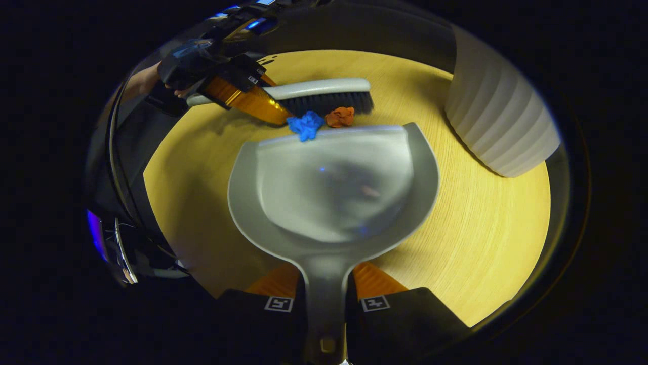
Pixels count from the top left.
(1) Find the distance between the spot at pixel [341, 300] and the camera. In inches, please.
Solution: 3.0 in.
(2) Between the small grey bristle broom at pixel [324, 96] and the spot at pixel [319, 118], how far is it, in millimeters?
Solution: 32 mm.
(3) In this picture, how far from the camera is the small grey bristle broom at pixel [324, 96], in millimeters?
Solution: 160 mm.
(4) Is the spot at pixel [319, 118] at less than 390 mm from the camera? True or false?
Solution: True.
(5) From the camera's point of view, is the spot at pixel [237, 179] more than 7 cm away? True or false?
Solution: True.
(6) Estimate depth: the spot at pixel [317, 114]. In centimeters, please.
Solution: 17.6 cm.
